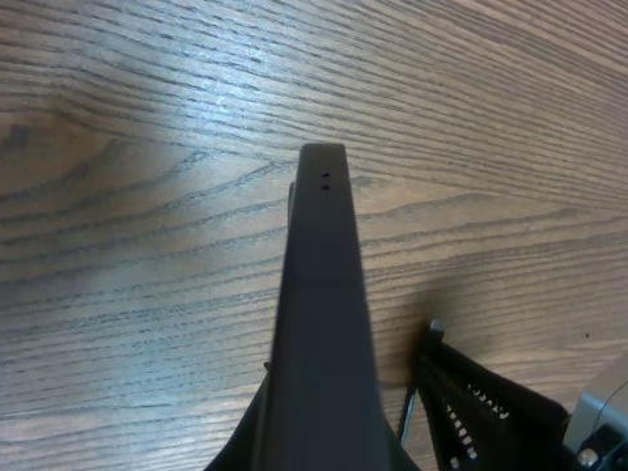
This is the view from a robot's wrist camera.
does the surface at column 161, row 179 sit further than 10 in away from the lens No.
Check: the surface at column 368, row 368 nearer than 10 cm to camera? Yes.
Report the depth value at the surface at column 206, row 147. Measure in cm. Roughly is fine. It's 18 cm away.
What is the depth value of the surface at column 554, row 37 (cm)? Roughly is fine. 24 cm.
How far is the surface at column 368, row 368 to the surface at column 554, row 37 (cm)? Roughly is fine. Close to 26 cm.
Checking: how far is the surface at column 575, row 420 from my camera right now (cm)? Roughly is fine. 18 cm or so.
